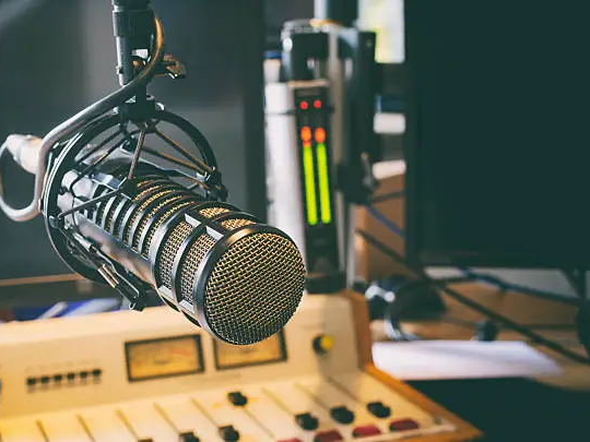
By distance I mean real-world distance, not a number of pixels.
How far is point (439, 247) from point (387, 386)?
275 mm

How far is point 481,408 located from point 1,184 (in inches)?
30.6

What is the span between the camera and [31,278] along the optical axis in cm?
127

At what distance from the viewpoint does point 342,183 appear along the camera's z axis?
143 centimetres

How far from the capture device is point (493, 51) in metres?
1.33

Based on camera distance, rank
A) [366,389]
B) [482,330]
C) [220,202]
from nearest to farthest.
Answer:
[220,202] → [366,389] → [482,330]

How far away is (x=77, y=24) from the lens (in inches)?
49.2

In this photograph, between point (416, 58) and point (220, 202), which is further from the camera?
point (416, 58)

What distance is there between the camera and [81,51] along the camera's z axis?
4.12ft

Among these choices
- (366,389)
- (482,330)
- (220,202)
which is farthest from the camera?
(482,330)

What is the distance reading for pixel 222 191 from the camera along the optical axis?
2.04ft

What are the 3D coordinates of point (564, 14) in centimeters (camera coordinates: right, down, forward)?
(41, -31, 129)

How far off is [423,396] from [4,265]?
0.63 metres

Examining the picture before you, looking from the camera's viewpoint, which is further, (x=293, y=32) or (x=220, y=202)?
(x=293, y=32)

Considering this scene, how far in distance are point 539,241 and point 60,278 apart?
737 mm

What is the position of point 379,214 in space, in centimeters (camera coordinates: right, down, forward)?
(17, -1, 169)

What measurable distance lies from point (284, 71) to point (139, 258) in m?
0.86

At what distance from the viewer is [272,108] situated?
135cm

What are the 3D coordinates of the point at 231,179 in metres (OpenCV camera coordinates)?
(-0.10, -0.07, 1.36)

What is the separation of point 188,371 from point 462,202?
51 cm

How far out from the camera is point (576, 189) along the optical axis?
1319 mm

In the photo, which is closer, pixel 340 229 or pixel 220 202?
pixel 220 202

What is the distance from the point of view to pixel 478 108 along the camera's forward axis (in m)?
1.35
